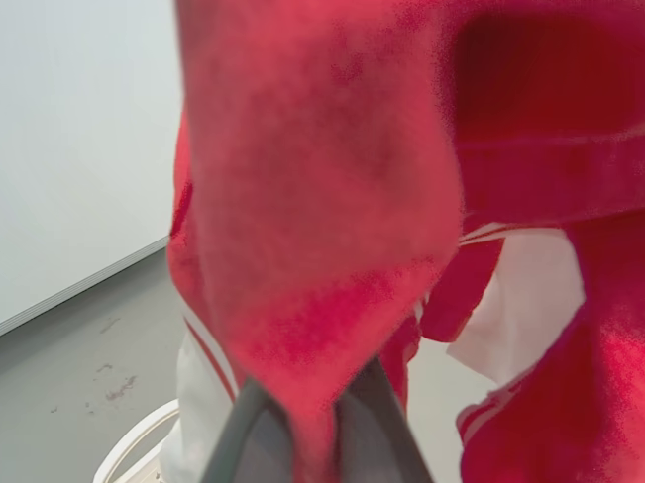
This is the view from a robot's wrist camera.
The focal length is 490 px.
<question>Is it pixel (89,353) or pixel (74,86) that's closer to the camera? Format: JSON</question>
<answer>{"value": "pixel (74,86)"}</answer>
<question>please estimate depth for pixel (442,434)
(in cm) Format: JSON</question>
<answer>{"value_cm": 58.6}</answer>
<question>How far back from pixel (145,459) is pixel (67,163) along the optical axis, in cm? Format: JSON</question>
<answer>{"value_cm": 12.8}</answer>
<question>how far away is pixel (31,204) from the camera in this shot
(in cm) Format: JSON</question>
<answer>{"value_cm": 51.2}</answer>
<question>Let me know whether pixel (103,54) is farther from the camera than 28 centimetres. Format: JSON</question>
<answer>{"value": true}</answer>
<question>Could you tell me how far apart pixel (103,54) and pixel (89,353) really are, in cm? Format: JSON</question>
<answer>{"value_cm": 37.4}</answer>
